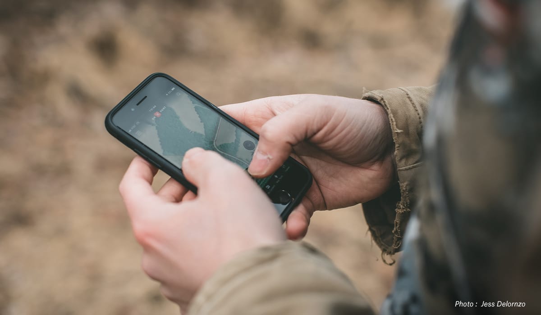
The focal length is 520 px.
Please work out how wide the smartphone at (192, 126) is.
About 59 millimeters across.
Tell me the actual length of the black phone case at (168, 164).
141 millimeters.
Quick question, how long is the smartphone at (192, 126)?
close to 144 millimeters
